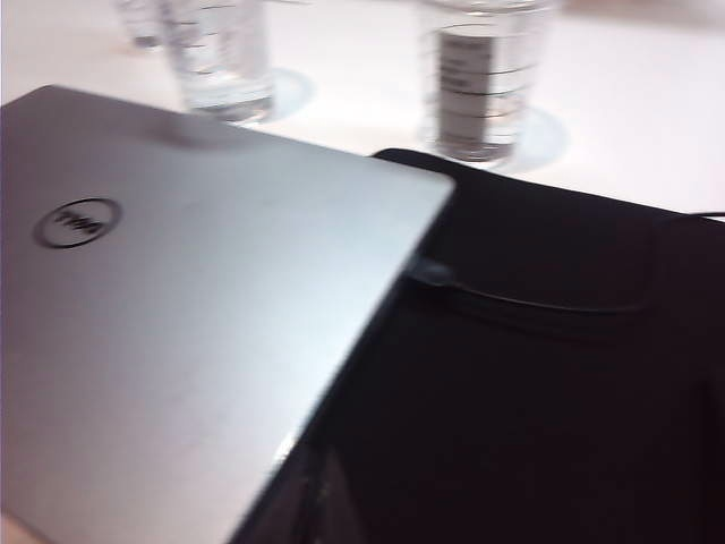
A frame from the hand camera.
### whats the distance to the laptop from the gripper fingers
I need it in cm.
15.7

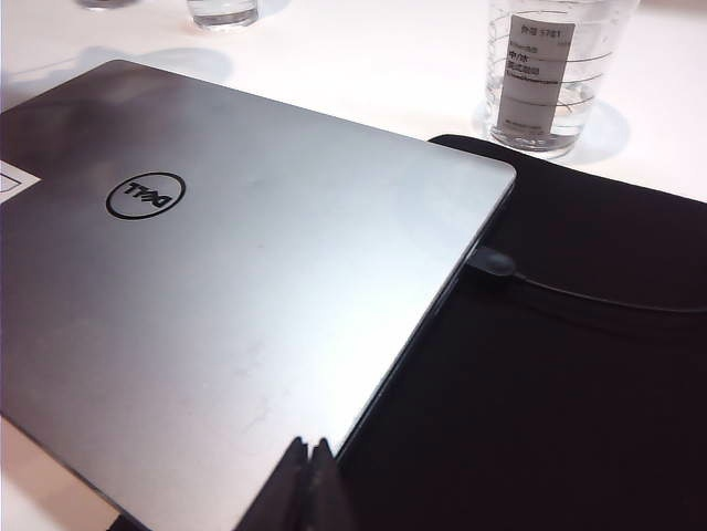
### whats the distance to the laptop from the gripper fingers
I need it in cm.
14.3

